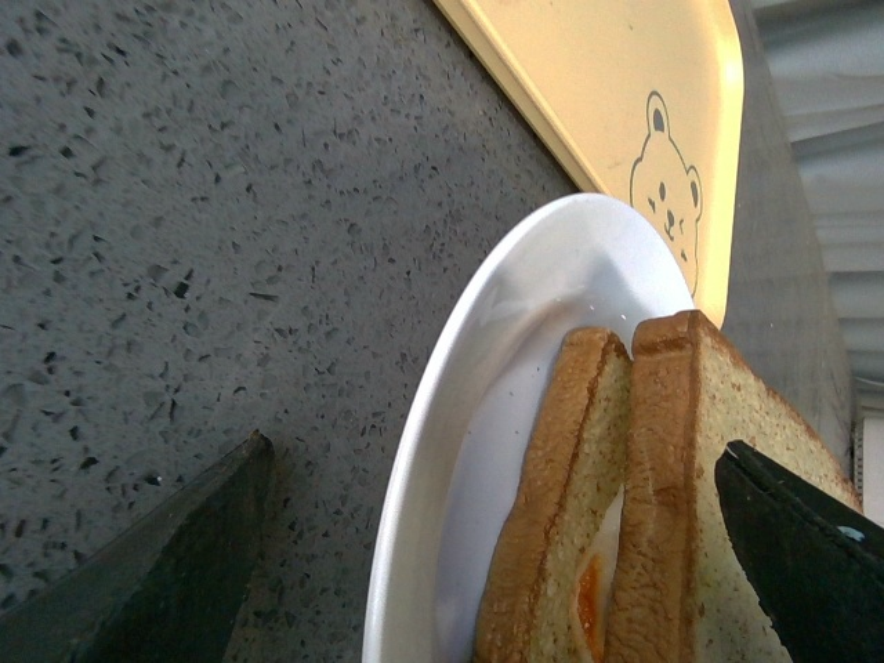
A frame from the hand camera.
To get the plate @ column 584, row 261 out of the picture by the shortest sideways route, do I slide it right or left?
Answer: right
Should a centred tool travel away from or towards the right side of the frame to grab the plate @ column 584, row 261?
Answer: towards
